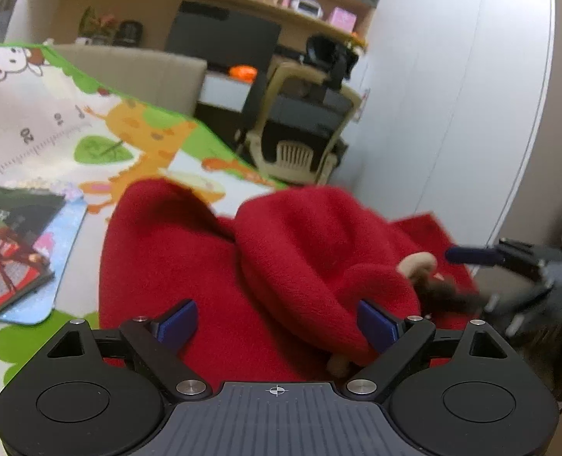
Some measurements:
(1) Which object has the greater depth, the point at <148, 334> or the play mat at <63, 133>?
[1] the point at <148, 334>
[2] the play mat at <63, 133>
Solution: 2
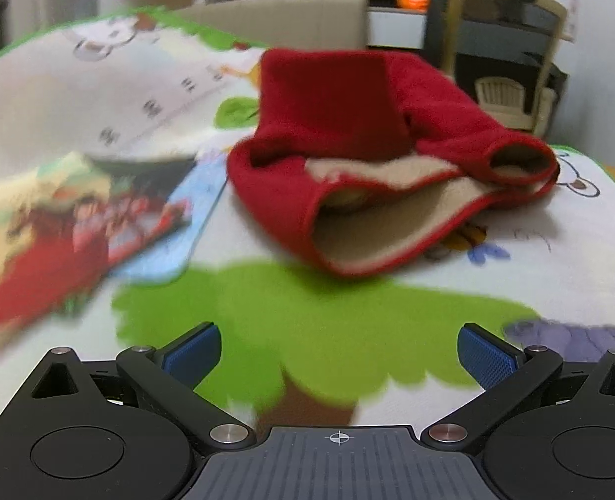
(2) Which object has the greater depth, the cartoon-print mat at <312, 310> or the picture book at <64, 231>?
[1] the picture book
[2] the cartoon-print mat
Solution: 1
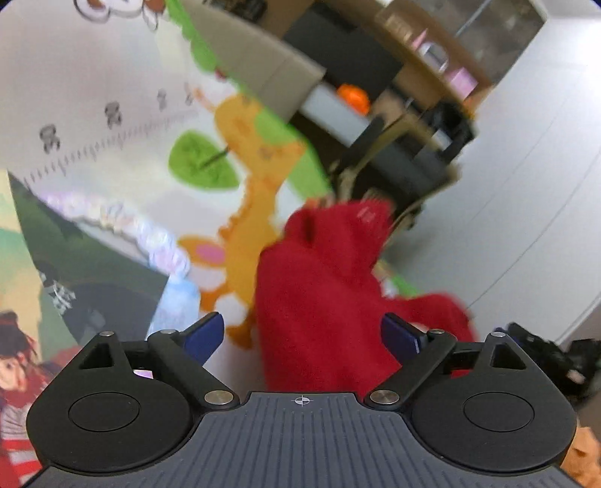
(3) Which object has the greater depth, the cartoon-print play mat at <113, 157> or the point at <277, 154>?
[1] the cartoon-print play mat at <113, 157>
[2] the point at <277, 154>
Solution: 2
